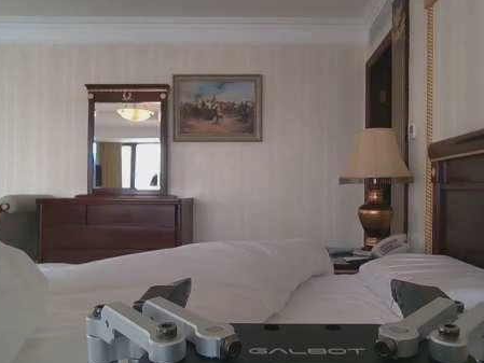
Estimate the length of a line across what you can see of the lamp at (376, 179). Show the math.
True span ≈ 54.8 cm
Edge pixels: (360, 132), (391, 219)
Span in pixels = sqrt((391 - 360)^2 + (219 - 132)^2) = 92 px
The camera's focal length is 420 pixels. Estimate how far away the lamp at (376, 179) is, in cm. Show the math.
Distance from the camera = focal length * true span / span in pixels = 420 * 54.8 / 92 = 250.2 cm
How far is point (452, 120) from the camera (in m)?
1.969
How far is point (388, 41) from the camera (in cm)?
307.4
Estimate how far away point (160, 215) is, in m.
3.324
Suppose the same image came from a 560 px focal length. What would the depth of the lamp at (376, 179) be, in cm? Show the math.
Distance from the camera = focal length * true span / span in pixels = 560 * 54.8 / 92 = 333.6 cm
